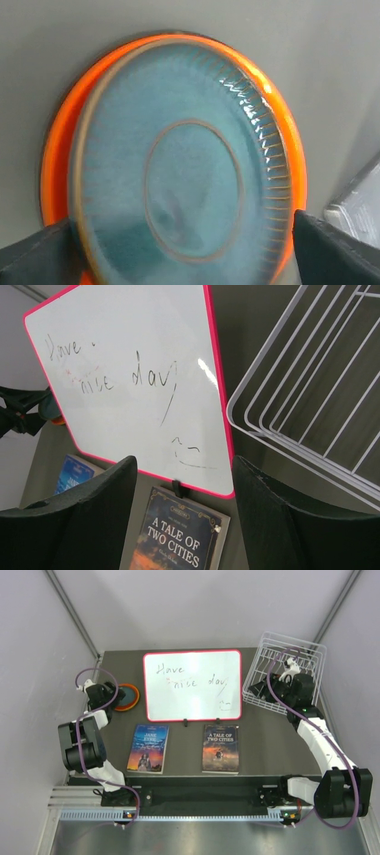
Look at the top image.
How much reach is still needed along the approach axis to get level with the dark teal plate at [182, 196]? 3.2 centimetres
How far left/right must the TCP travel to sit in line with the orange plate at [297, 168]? right 6.6 centimetres
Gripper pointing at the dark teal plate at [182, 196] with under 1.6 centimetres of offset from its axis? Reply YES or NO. NO
